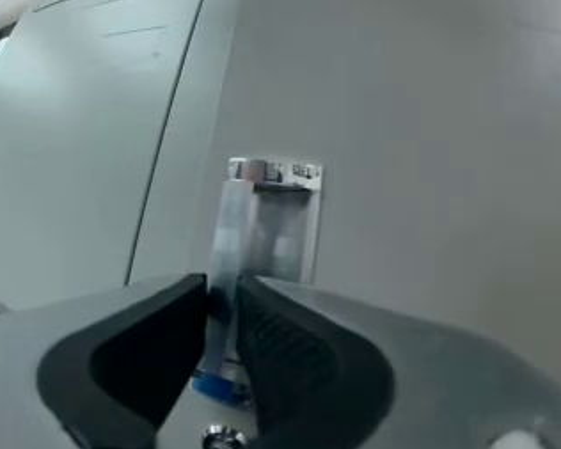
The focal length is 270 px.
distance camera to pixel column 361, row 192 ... 5 in.
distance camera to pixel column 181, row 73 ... 5 in.
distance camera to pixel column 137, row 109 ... 5 in.
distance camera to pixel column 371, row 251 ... 5 in.
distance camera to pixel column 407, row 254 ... 5 in.
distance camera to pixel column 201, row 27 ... 5 in.
